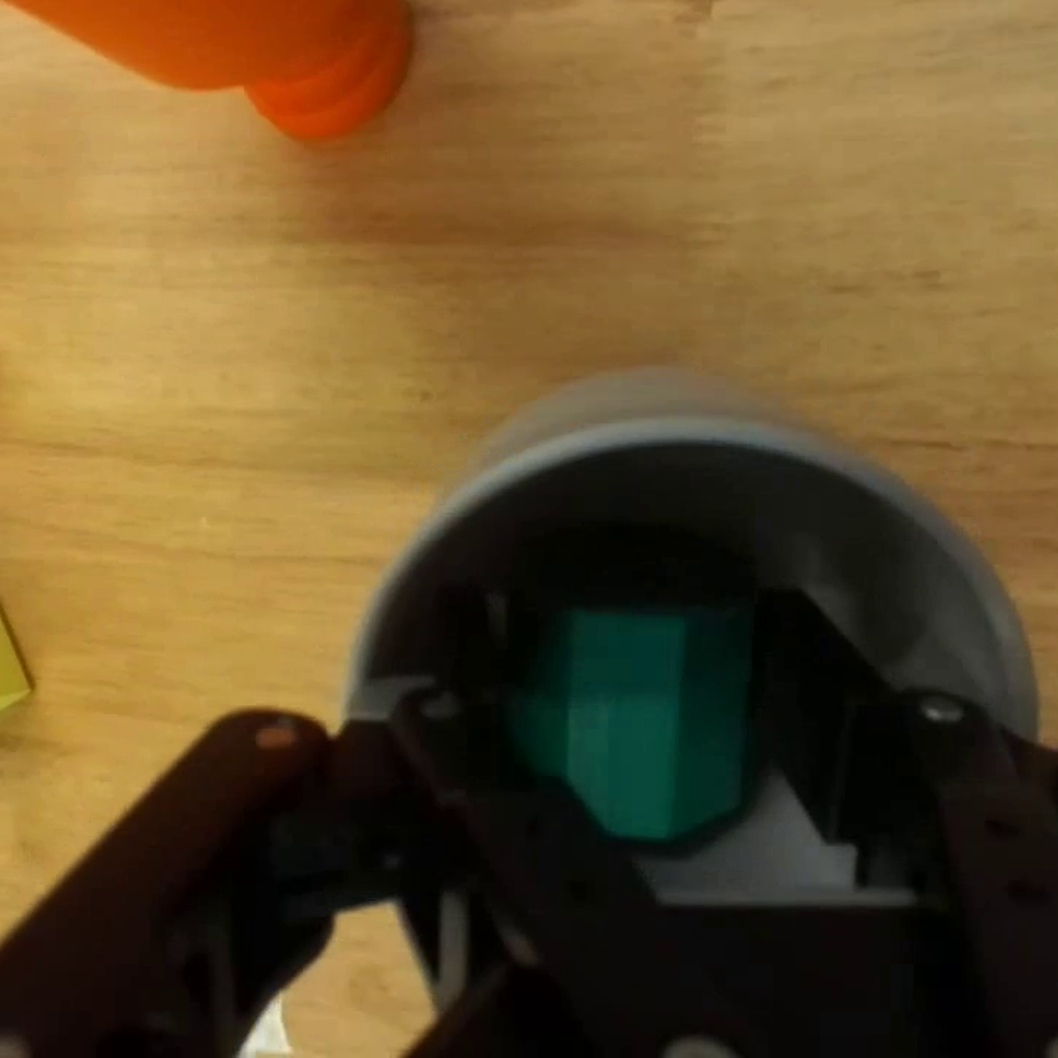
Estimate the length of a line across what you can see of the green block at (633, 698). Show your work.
Actual size ≈ 3.4 cm
Edges: (633, 609), (633, 839)
Apparent size = 839 − 609 = 230 px
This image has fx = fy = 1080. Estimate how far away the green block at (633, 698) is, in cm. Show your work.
Depth = focal length × actual size / apparent size = 1080 × 3.4 / 230 = 16.0 cm
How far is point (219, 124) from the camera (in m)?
0.239
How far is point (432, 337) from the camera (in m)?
0.221
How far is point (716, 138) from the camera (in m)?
0.206
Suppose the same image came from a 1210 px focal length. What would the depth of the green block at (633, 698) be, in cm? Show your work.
Depth = focal length × actual size / apparent size = 1210 × 3.4 / 230 = 17.9 cm
